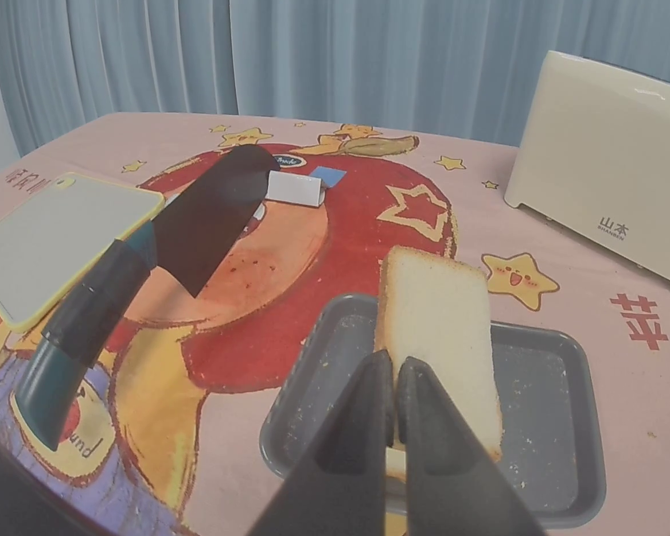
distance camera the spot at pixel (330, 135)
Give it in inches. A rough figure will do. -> ~16 inches.
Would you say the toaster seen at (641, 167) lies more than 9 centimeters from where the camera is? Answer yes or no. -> Yes.
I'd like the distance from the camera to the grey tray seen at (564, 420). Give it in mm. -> ~123 millimeters.
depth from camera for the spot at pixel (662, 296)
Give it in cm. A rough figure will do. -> ~16 centimeters.
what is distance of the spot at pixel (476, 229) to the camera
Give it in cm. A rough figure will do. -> ~24 centimeters.
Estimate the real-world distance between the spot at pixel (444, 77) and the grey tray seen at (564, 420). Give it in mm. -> ~888 millimeters.
